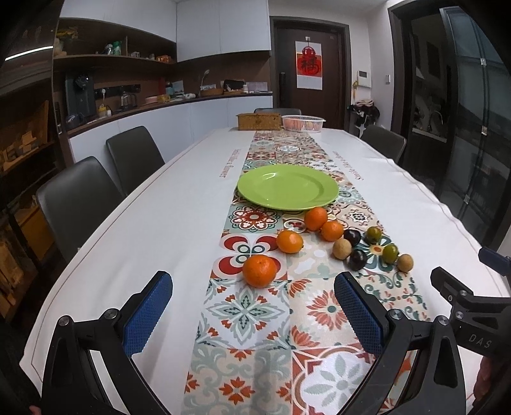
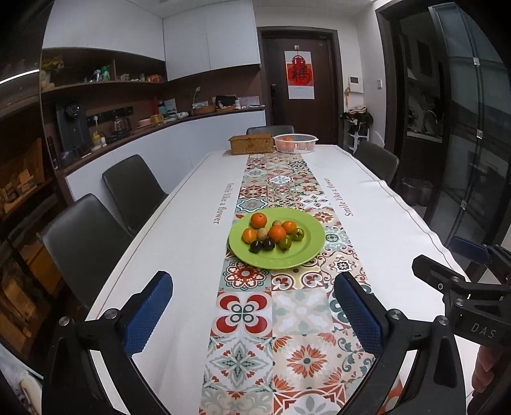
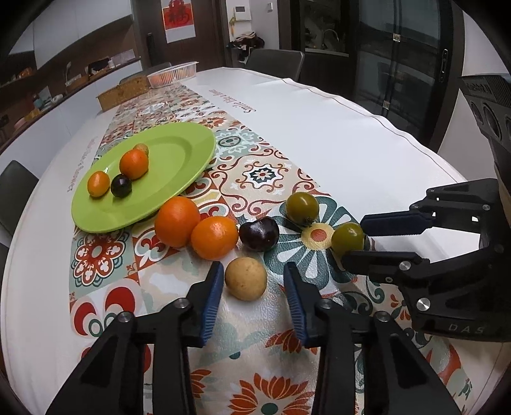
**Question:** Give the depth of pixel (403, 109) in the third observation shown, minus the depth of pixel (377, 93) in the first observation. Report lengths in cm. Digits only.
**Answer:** -76.8

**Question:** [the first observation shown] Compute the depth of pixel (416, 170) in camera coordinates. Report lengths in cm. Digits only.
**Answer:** 167.6

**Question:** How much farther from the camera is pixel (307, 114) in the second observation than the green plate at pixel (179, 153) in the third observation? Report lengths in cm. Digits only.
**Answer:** 195.6

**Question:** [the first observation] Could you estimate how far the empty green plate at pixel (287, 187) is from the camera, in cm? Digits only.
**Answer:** 42.9

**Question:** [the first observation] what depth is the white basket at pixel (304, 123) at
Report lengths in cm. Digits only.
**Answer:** 100.1

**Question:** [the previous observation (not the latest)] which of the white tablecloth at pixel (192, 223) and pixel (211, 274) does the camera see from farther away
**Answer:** white tablecloth at pixel (192, 223)

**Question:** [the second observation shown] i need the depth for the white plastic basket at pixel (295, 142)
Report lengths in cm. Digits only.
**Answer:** 99.5

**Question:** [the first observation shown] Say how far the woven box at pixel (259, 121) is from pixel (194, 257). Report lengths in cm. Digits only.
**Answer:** 99.0

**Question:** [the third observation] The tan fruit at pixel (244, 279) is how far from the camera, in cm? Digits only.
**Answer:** 11.3

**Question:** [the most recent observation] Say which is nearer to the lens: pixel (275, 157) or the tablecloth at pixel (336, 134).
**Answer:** pixel (275, 157)

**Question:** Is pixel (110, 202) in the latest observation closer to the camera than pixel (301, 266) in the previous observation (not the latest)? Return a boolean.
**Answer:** true

